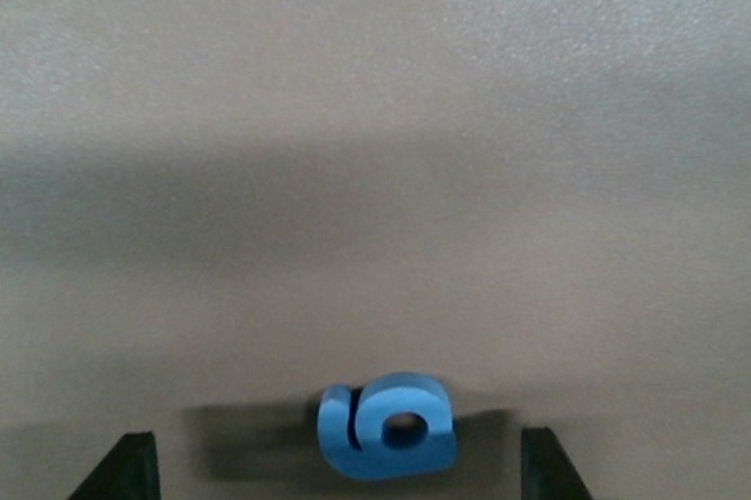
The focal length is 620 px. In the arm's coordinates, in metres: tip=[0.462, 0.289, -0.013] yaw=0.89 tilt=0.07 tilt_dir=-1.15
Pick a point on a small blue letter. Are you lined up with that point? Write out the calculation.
Small blue letter: pixel (365, 446)
Where the gripper would land: (340, 438)
Gap right in the picture ≈ 0.007 m
Gap up in the picture ≈ 0.007 m
Picture right, in the arm's axes = (cos(yaw), sin(yaw)) = (cos(0.89), sin(0.89)) = (0.629, 0.777)
Picture up, in the arm's axes = (-sin(yaw), cos(yaw)) = (-0.777, 0.629)
Move = gap right · picture right + gap up · picture up = 0.007 · (0.629, 0.777) + 0.007 · (-0.777, 0.629) = (-0.001, 0.010) m
New position = tip + move = (0.462, 0.289) + (-0.001, 0.010) = (0.461, 0.299) m
Distance to move = √((-0.001)² + 0.010²) = 0.010 m
Lined up (within 0.02 m)? 0.010 < 0.02, so yes
